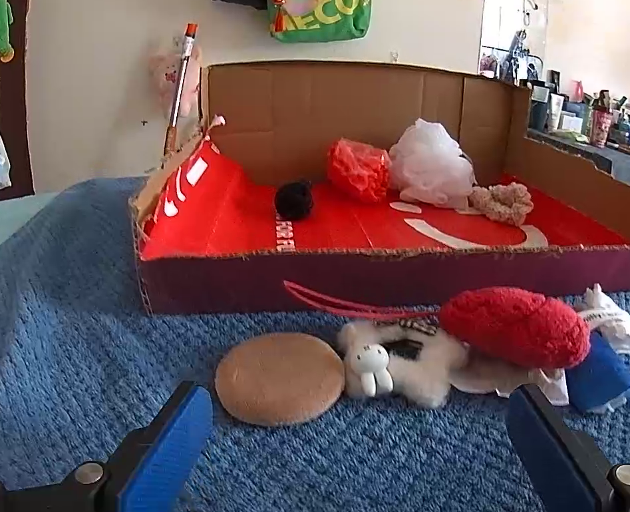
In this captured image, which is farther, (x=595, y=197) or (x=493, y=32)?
(x=493, y=32)

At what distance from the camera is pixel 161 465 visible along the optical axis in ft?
0.261

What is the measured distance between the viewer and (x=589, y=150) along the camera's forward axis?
923 millimetres

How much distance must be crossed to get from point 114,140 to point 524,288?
4.937ft

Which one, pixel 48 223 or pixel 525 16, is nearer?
pixel 48 223

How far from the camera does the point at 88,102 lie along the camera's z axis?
50.75 inches

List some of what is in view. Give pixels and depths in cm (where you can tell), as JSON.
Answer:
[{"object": "red mesh puff", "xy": [358, 169]}, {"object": "white plush rabbit", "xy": [399, 367], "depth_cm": 17.0}, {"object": "beige scrunchie", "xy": [503, 203], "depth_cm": 37.2}, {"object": "low cardboard box", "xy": [394, 277], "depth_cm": 21.2}, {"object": "black pompom", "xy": [293, 200], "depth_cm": 34.1}, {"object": "white mesh puff", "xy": [432, 160]}]

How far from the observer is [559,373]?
0.156 m

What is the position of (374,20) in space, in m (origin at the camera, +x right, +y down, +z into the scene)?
(0.188, -0.829, 1.263)

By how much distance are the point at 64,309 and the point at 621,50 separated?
212.2 cm

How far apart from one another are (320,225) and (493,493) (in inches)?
9.97

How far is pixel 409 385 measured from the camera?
0.163 metres

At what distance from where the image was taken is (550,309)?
158mm

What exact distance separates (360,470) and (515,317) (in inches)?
3.65

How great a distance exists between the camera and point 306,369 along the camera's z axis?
167 mm

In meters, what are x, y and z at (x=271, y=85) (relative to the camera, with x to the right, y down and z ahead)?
(-0.049, -0.179, 0.406)

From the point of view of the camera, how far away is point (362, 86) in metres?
0.414

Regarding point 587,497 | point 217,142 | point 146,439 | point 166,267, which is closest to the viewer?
point 587,497
